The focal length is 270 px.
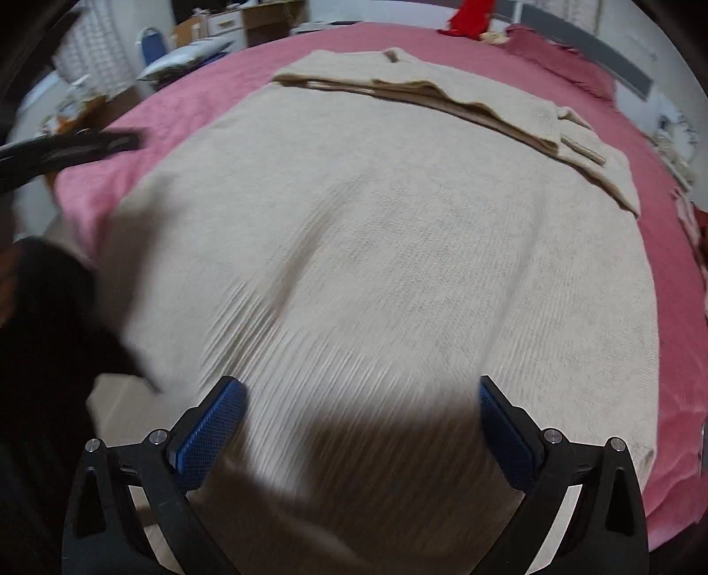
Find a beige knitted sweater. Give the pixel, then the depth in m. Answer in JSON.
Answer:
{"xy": [398, 230], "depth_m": 0.139}

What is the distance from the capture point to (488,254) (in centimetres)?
13.0

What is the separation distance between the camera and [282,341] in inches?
4.48

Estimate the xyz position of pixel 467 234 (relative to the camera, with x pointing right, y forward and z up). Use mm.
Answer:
(61, 136, 36)

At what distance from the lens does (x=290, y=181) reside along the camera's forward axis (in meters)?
0.16

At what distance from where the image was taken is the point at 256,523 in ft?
0.26

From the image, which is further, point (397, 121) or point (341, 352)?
point (397, 121)

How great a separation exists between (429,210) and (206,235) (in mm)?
132

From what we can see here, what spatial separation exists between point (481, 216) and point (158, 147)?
308 mm

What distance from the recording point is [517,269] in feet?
0.41

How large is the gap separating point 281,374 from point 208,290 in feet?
0.20

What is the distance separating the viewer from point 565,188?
0.507 feet

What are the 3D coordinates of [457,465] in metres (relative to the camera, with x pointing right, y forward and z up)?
(0.041, 0.088, -0.065)

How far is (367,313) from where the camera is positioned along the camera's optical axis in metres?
0.12

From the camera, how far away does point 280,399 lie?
10.3cm

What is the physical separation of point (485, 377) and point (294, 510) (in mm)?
97

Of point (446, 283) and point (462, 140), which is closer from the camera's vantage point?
point (446, 283)

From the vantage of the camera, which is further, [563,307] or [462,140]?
[462,140]
